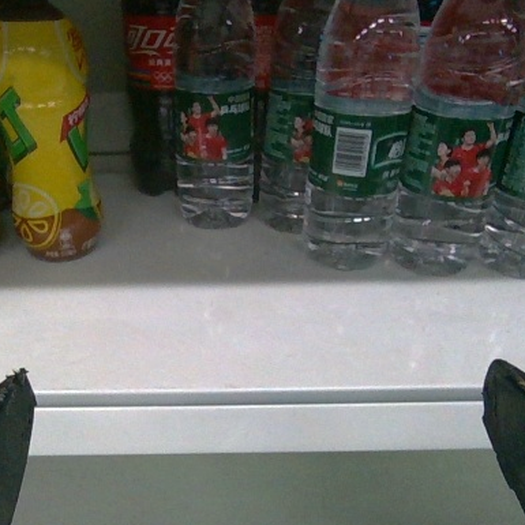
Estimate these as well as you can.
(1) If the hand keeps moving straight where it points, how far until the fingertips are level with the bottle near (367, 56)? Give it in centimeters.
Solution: 28.0 cm
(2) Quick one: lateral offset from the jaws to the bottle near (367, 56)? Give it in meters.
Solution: 0.092 m right
